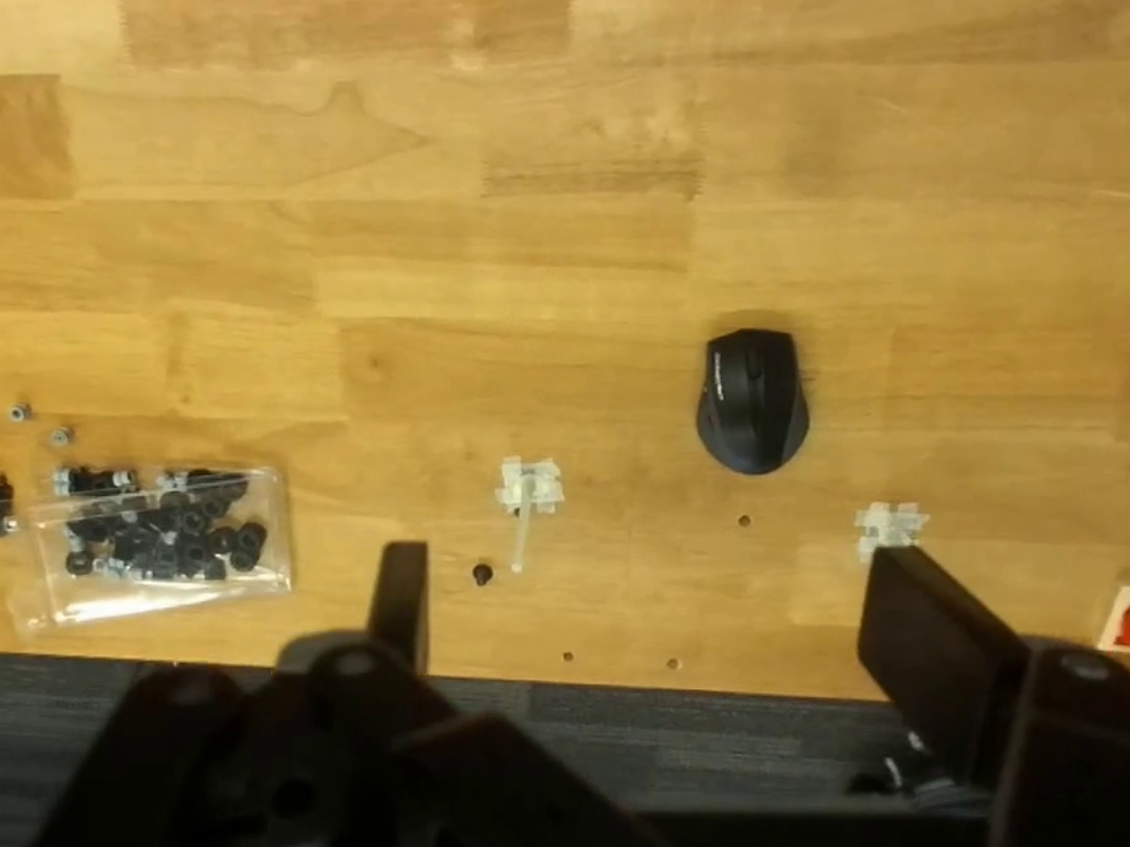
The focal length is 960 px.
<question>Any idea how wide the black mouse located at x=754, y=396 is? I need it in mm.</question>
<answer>69 millimeters.</answer>
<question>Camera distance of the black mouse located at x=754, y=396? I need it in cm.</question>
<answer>62.7 centimeters.</answer>
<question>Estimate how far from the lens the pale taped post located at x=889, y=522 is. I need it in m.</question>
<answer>0.677 meters.</answer>
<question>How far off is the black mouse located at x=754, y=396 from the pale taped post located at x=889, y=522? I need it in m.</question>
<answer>0.147 meters.</answer>
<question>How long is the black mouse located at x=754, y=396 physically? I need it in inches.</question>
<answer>3.8 inches.</answer>
